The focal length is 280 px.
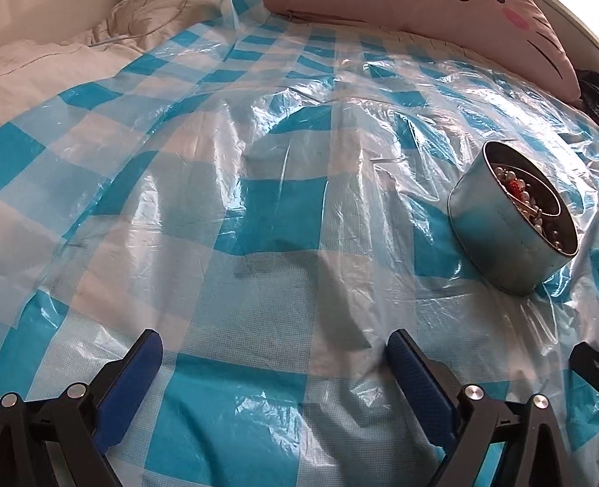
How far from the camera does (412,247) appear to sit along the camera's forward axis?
5.65 inches

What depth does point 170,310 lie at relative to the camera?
105 millimetres

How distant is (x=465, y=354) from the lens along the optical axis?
0.358ft

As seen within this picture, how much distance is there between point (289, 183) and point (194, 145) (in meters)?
0.069

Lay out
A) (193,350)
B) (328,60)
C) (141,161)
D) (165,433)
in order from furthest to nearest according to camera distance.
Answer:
(328,60)
(141,161)
(193,350)
(165,433)

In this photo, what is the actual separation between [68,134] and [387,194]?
0.221 metres

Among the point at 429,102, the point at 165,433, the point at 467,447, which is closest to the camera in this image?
the point at 467,447

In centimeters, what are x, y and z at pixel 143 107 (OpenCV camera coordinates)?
(-12.9, -11.9, 19.1)

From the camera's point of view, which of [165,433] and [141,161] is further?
[141,161]

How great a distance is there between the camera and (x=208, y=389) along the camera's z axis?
0.090m

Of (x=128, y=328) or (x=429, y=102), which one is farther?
(x=429, y=102)

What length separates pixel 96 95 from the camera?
174mm

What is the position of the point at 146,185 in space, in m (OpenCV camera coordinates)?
(-0.087, -0.034, 0.140)

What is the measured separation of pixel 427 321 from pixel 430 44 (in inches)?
29.22

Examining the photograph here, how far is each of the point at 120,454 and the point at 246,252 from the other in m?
0.108

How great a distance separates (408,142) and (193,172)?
15.9cm

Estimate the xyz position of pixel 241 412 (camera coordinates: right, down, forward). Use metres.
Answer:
(-0.020, 0.062, 0.088)

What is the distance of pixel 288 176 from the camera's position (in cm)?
16.9

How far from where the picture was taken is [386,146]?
18.8 centimetres

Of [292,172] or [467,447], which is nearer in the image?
[467,447]

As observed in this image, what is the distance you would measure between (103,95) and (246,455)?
11.04 inches

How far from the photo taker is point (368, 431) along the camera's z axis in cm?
8.8

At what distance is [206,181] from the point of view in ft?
0.511
